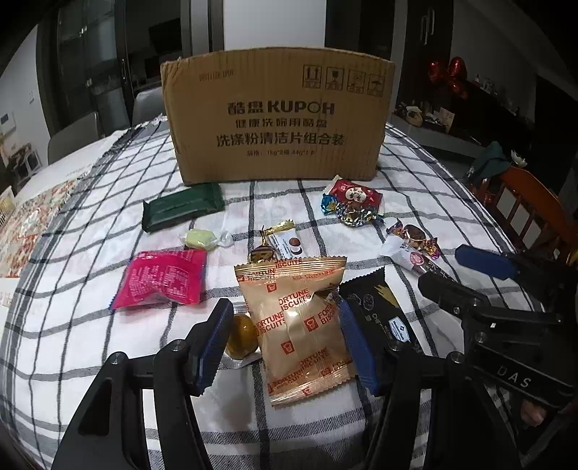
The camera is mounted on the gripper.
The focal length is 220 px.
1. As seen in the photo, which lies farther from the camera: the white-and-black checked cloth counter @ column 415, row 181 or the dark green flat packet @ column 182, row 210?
The white-and-black checked cloth counter is the farther one.
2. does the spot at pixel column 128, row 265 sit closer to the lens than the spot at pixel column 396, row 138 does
yep
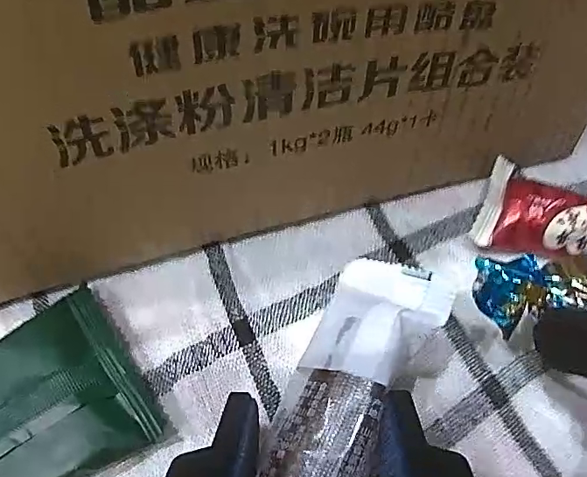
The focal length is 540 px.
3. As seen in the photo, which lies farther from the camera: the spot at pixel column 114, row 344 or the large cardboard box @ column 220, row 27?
The spot at pixel column 114, row 344 is the farther one.
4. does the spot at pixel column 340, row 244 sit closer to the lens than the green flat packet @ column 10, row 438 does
nope
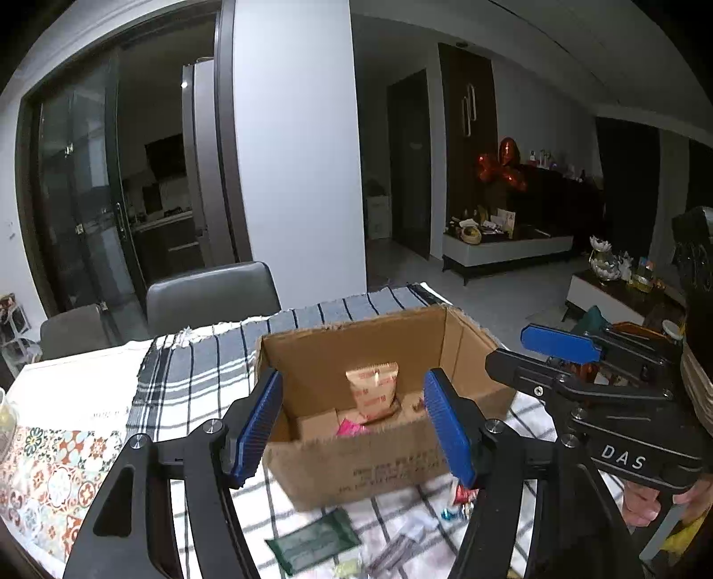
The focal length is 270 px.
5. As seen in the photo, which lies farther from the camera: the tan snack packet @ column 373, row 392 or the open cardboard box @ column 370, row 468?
The tan snack packet is the farther one.
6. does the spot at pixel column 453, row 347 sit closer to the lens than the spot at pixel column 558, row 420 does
nope
